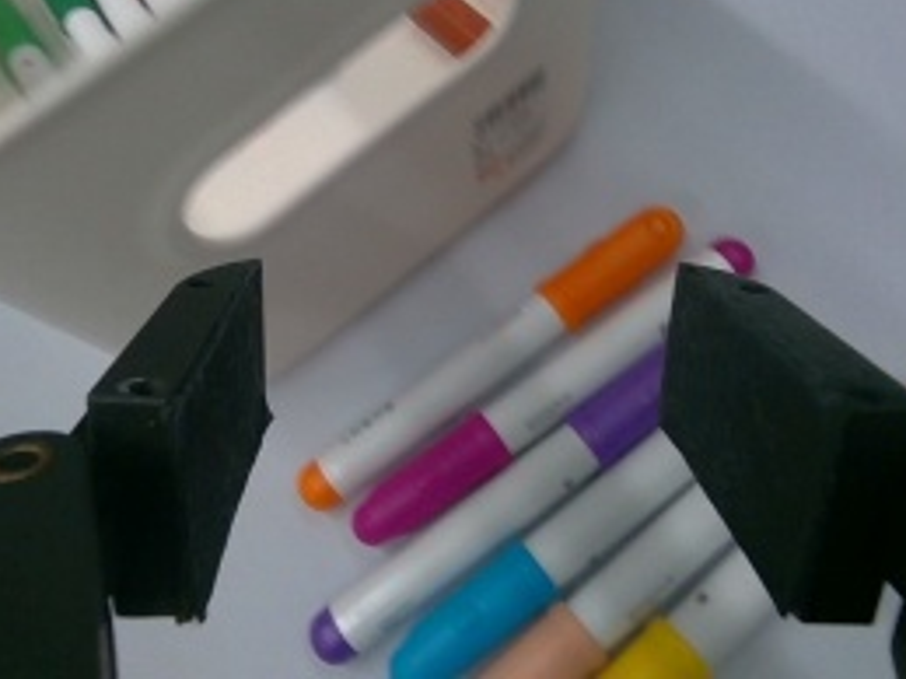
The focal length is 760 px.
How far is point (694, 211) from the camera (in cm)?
23.9
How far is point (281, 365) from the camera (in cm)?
23.4
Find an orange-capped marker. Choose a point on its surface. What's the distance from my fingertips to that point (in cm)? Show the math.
Where the fingertips would meet: pixel (451, 303), depth ≈ 11.2 cm
Orange-capped marker: pixel (634, 250), depth ≈ 22.3 cm
Ahead = object depth − fingertip depth = 22.3 − 11.2 = 11.1 cm
Right of the fingertips ≈ 6.3 cm
Down from the fingertips ≈ -0.9 cm
Straight-line distance = √(ahead² + right² + down²) = √(11.1² + 6.3² + (-0.9)²) = 12.8 cm
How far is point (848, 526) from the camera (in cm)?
6.9
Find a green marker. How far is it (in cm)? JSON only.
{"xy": [12, 40], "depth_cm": 30.2}
